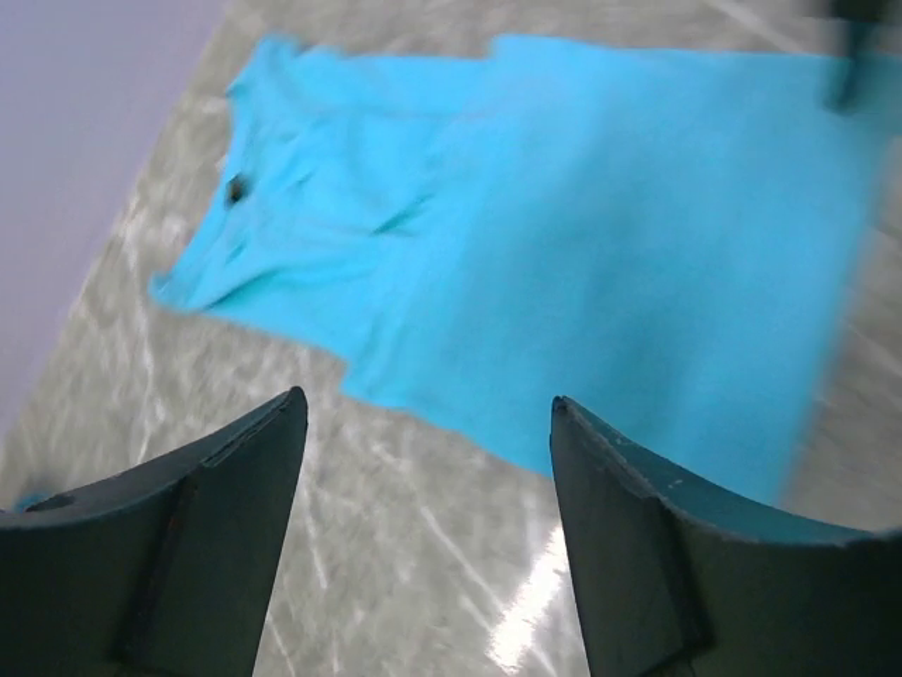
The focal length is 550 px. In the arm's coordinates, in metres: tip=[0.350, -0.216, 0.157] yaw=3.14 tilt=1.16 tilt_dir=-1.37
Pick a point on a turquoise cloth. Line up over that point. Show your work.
Turquoise cloth: at (625, 232)
Going straight down, the gripper lands at: (558, 439)
Gap right in the picture ≈ 0.039 m
Gap up in the picture ≈ 0.101 m
Picture right, in the arm's axes = (cos(yaw), sin(yaw)) = (cos(3.14), sin(3.14)) = (-1.000, 0.002)
Picture up, in the arm's axes = (-sin(yaw), cos(yaw)) = (-0.002, -1.000)
Move = gap right × picture right + gap up × picture up = 0.039 × (-1.000, 0.002) + 0.101 × (-0.002, -1.000) = (-0.039, -0.101) m
Target = tip + move = (0.350, -0.216) + (-0.039, -0.101) = (0.311, -0.317) m
Length of the move = √((-0.039)² + (-0.101)²) = 0.108 m
Already lined up (within 0.02 m)? 0.108 ≥ 0.02, so no
